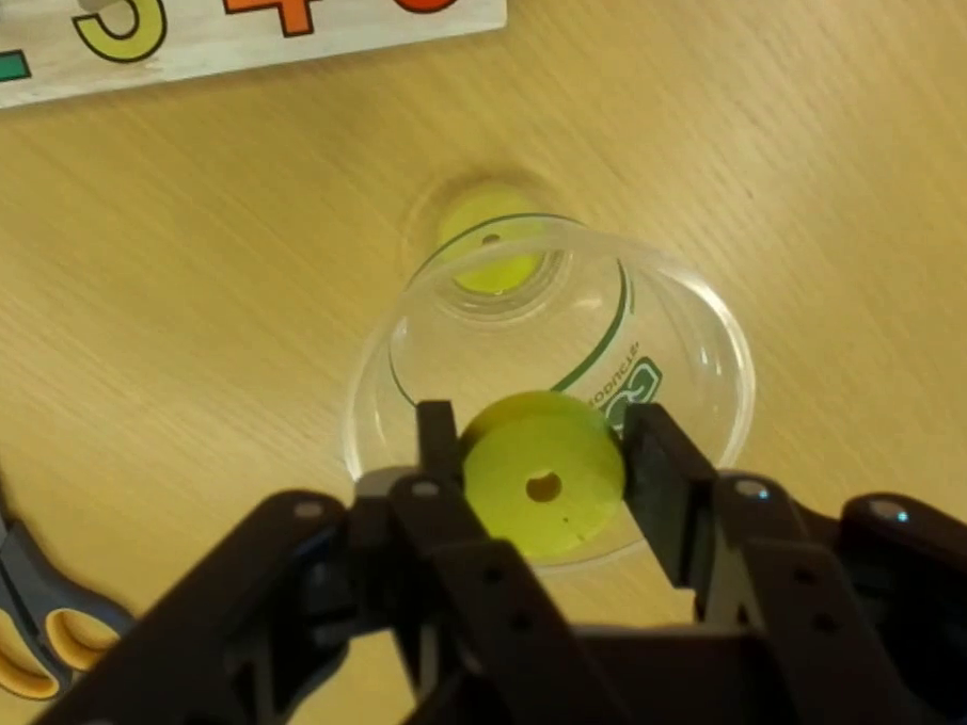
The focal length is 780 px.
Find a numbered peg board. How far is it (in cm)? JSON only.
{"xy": [337, 6], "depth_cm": 22.8}
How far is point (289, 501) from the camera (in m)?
0.118
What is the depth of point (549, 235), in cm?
26.3
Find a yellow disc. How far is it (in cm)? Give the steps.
Pixel: (541, 465)
Edge pixels: (502, 400), (584, 543)
Size in the image = sqrt((584 - 502)^2 + (543 - 400)^2) = 165 px
Actual size ≈ 3.6 cm
Depth = focal length * actual size / size in the image = 780 * 3.6 / 165 = 17.0 cm
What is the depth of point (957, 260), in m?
0.283
